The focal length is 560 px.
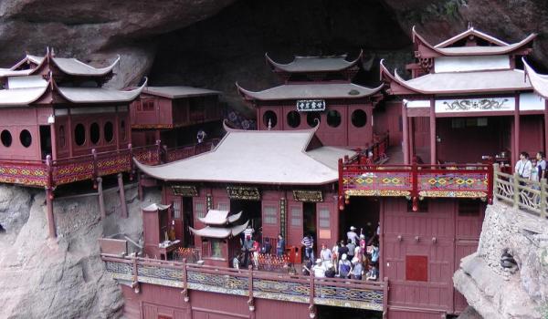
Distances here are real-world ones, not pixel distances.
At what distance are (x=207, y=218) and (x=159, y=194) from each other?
5.67 m

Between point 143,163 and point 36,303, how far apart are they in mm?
8024

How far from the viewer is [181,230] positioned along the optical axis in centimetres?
2431

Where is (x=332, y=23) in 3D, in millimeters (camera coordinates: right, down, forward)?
(3507, -8128, 33156)

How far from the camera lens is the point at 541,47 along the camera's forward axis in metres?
20.7

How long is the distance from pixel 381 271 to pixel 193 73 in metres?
22.3

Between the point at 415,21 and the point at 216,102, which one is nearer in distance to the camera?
the point at 415,21

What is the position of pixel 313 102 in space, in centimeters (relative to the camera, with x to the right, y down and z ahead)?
(210, -302, 2950)

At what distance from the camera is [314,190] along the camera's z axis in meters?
21.6

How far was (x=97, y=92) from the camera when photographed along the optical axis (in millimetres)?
24922

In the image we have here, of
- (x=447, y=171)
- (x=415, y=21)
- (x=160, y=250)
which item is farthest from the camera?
(x=415, y=21)

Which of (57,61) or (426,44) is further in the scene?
(57,61)

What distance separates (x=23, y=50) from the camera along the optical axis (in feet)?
92.1

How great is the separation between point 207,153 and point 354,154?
258 inches

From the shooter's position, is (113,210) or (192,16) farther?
(192,16)

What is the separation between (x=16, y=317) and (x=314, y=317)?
34.7 ft

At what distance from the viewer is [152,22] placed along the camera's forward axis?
2802 centimetres

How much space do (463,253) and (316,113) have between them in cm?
1365

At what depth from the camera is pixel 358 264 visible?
62.9 ft

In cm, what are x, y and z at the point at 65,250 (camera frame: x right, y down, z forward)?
(-813, 354, 2169)

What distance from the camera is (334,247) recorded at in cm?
2066

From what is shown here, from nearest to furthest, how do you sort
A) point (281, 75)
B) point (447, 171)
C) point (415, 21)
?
point (447, 171), point (415, 21), point (281, 75)

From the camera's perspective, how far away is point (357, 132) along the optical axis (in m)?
29.5
